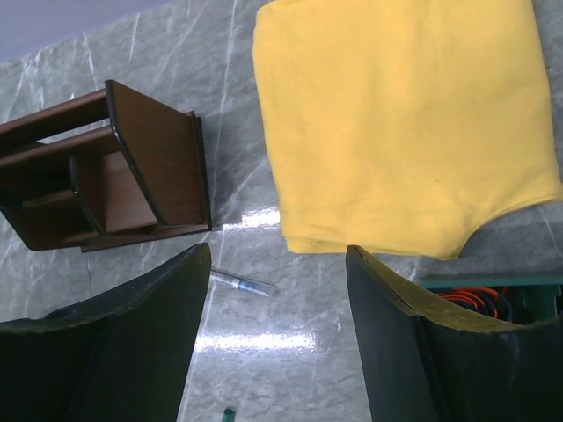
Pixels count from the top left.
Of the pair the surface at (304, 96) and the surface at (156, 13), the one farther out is the surface at (156, 13).
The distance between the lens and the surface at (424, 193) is 32.0 cm.
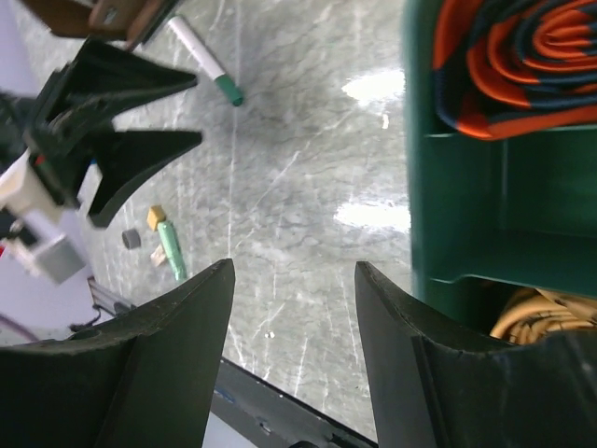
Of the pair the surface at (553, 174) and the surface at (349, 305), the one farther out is the surface at (349, 305).
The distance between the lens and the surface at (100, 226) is 29.7 cm.
